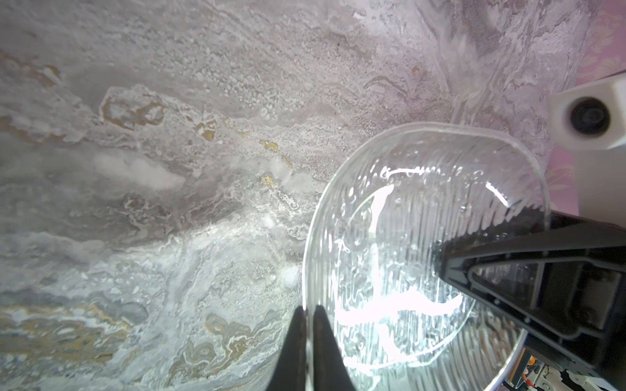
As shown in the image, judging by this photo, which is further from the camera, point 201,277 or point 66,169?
point 201,277

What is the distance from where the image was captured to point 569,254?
109 millimetres

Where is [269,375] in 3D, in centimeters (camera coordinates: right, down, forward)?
(-3.5, 14.6, 18.6)

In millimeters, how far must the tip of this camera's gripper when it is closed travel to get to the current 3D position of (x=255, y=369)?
124

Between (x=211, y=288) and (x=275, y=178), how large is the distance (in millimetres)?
75

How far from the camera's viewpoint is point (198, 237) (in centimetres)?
12.3

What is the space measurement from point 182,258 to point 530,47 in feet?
1.376

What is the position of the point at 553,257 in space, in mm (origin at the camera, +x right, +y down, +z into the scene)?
(123, 31, 111)

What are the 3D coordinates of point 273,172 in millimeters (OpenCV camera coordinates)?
(-23, -11, 135)

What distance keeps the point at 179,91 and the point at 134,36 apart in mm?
22

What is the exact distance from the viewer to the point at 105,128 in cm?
9.0

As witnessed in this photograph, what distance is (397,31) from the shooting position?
6.08 inches

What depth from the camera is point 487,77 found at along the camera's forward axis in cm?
23.3

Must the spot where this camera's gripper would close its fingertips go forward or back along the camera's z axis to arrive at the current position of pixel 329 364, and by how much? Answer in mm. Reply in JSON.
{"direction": "back", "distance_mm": 31}

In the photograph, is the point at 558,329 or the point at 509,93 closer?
the point at 558,329

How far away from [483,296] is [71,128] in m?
0.218

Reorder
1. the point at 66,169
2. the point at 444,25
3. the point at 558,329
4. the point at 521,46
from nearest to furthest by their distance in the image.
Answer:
the point at 66,169 < the point at 558,329 < the point at 444,25 < the point at 521,46

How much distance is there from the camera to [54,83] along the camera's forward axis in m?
0.080

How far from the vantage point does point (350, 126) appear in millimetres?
156

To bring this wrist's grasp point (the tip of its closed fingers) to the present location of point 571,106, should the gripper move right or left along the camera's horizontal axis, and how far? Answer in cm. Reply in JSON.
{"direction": "right", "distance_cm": 15.0}

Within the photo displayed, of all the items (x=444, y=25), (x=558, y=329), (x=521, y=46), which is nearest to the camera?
(x=558, y=329)

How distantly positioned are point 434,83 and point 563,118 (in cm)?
8.8

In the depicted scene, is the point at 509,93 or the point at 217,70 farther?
the point at 509,93

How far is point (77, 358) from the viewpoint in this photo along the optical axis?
0.356 ft

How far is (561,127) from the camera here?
0.434 ft

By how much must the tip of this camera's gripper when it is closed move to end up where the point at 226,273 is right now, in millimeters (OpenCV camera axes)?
(-52, -3, 44)

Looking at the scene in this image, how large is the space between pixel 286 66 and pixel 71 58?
8.7 cm
